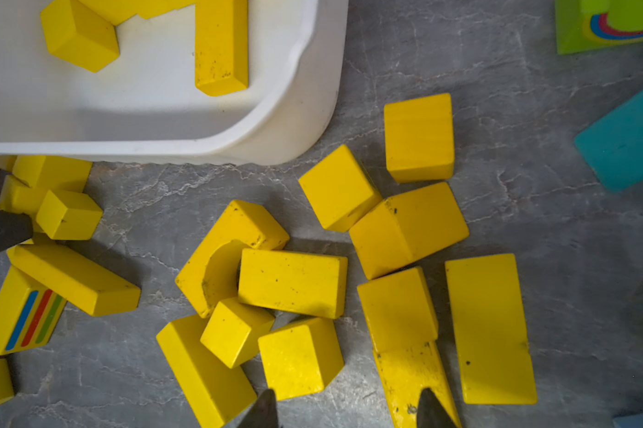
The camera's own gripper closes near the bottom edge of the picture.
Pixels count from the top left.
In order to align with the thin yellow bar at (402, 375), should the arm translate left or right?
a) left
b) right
b

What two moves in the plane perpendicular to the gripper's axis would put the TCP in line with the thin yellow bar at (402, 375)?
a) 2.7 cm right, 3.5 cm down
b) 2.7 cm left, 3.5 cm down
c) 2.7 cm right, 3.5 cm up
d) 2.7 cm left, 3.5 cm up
a

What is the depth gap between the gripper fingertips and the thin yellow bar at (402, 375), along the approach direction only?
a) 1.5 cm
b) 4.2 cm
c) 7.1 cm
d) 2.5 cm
b

